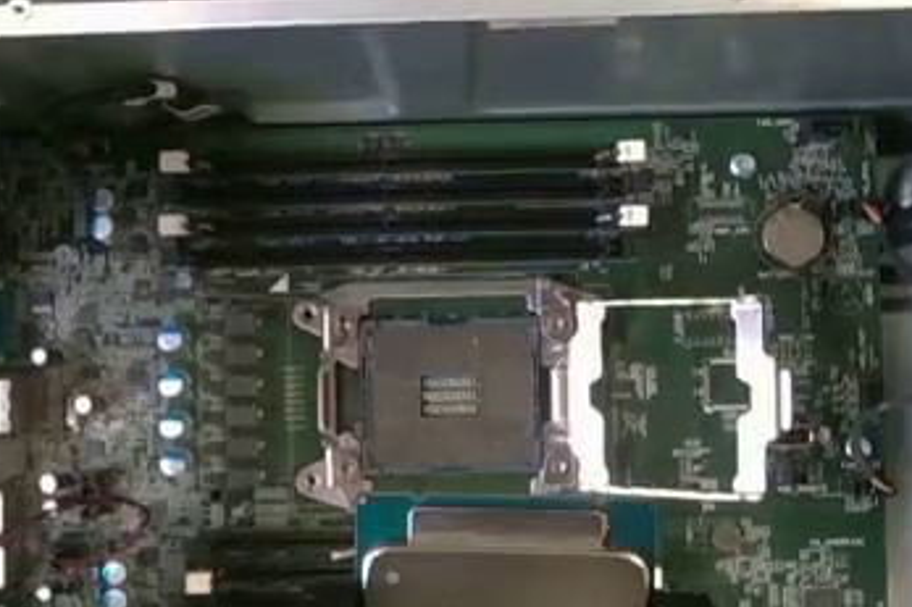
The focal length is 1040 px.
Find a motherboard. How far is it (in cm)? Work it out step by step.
Location: (306, 335)
Endpoints: (45, 420), (855, 420)
Apparent size = 855 − 45 = 810 px
Real size ≈ 27.0 cm
Depth = focal length × real size / apparent size = 1040 × 27.0 / 810 = 34.7 cm
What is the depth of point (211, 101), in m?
0.325
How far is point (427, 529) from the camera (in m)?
0.158
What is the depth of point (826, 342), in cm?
34.2
